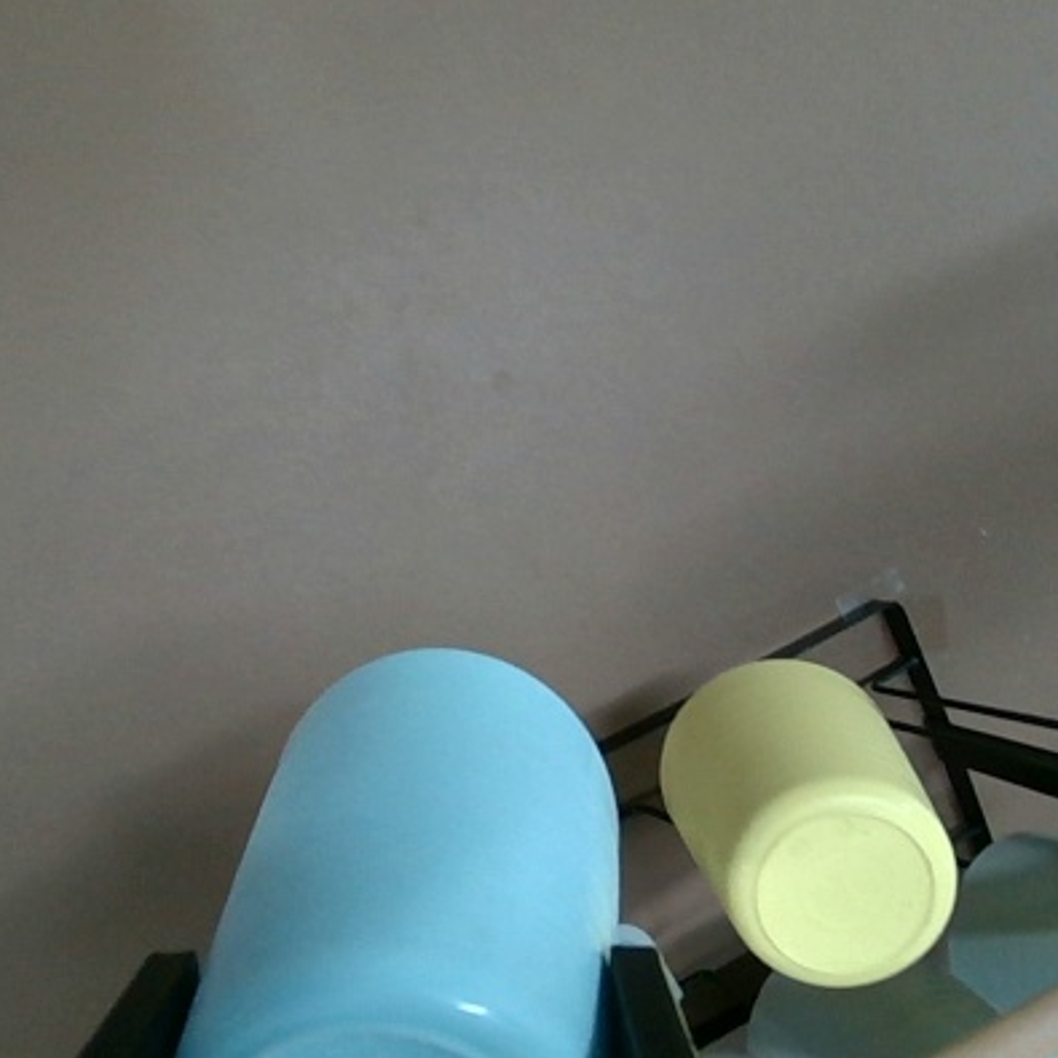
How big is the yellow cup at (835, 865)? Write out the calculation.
Physical size ≈ 10.5 cm
Opposite edges: (721, 675), (899, 971)
Size in the image = √((899 - 721)² + (971 - 675)²) = 345 px
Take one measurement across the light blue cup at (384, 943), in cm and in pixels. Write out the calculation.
Physical size ≈ 5.5 cm
Opposite edges: (216, 937), (607, 952)
Size in the image = √((607 - 216)² + (952 - 937)²) = 391 px
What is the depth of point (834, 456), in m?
0.43
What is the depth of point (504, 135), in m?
0.40
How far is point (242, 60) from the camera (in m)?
0.37
